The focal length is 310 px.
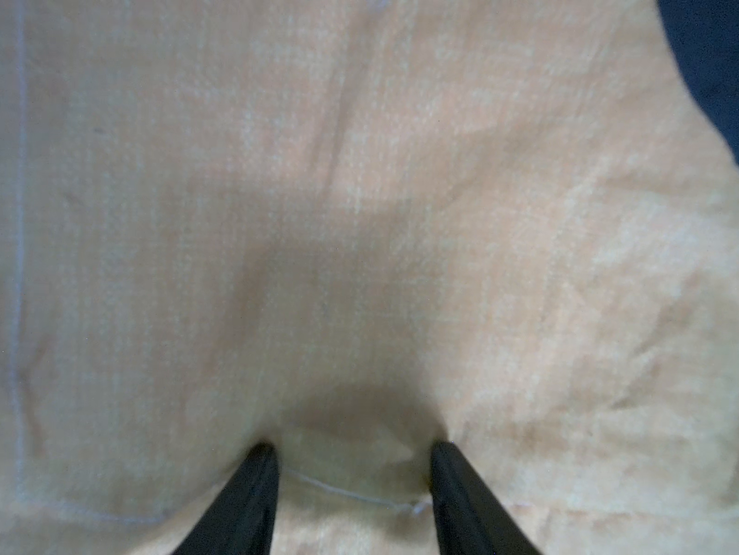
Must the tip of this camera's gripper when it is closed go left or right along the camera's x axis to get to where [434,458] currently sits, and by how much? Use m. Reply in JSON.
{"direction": "right", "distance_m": 0.023}

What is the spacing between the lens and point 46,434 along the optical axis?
0.08 metres

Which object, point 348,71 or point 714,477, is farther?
point 714,477

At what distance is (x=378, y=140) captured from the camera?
0.08 metres

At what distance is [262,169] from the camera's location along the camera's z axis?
82 mm

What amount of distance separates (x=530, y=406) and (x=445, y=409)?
2.7 cm

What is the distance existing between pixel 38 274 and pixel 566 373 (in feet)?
0.50

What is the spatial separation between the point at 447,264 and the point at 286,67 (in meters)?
0.07

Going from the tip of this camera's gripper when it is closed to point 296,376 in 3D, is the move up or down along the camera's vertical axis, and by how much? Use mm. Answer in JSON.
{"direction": "up", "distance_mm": 24}

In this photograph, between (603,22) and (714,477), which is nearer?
(603,22)

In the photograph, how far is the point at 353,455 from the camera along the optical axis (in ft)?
0.31

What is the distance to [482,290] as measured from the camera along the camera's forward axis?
0.303 ft

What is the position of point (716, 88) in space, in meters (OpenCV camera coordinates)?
(0.097, -0.050, 0.092)

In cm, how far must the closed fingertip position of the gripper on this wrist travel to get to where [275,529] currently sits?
3.2

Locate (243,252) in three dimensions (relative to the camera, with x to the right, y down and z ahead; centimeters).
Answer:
(-3.5, -0.7, 8.4)

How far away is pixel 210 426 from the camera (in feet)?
0.28

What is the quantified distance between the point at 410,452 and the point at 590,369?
0.199ft

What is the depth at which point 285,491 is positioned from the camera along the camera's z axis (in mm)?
91

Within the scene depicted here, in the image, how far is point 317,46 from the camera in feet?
0.26

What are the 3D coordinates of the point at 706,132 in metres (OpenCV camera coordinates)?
(0.099, -0.040, 0.096)

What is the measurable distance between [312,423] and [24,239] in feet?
0.29

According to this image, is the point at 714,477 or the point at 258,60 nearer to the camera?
the point at 258,60

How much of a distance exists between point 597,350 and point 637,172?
5.0 centimetres

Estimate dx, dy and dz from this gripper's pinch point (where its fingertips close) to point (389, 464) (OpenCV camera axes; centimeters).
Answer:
(1.0, 0.3, 0.0)

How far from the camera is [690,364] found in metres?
0.10
